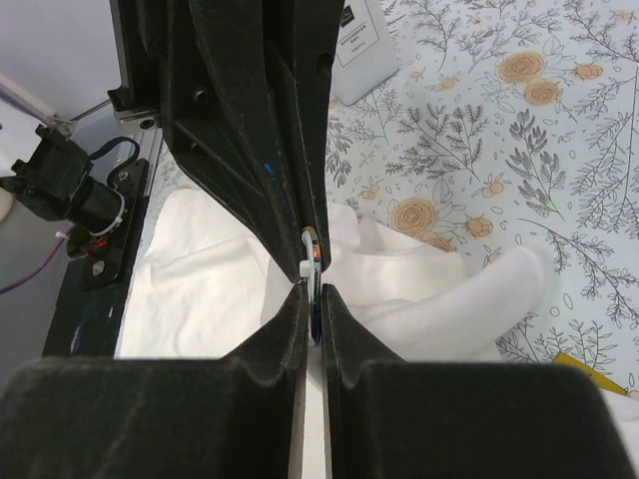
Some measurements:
depth at the spot at pixel (178, 334) ... 0.389 metres
depth at the spot at pixel (540, 163) ... 0.315 metres
depth at the spot at pixel (351, 93) ... 0.428 metres
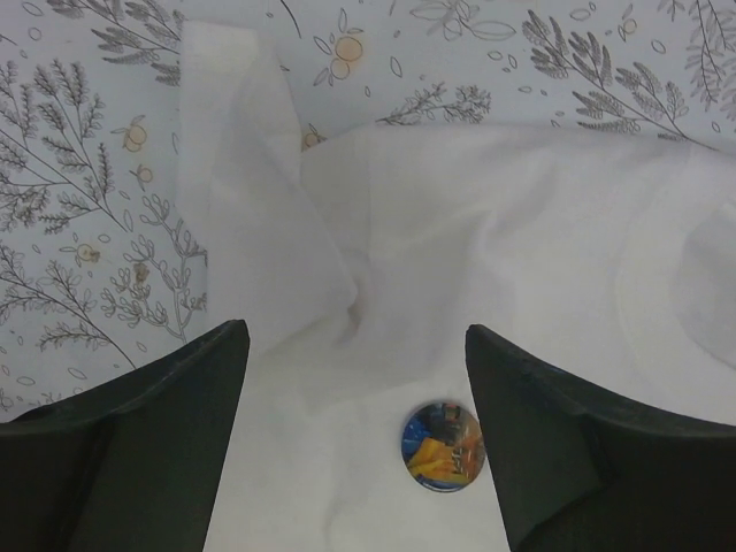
depth at the spot at pixel (251, 100) ... 0.222 metres
depth at the spot at pixel (252, 199) ... 0.222 metres
depth at the spot at pixel (531, 459) ... 0.093 metres
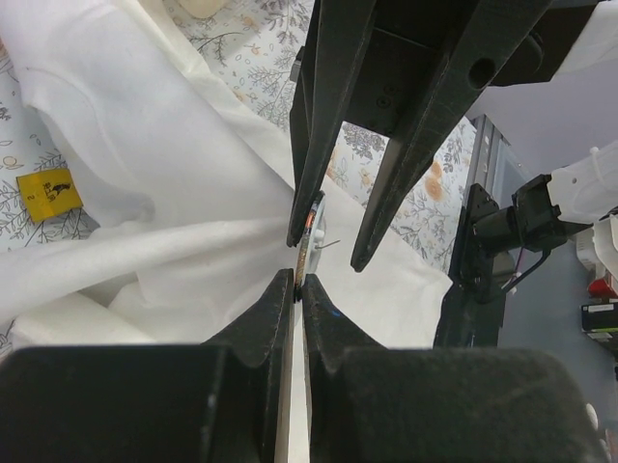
depth at the spot at pixel (93, 290) ... 0.247 metres
depth at the spot at pixel (342, 184) ... 0.453 metres
depth at the spot at pixel (543, 310) ... 0.649 metres
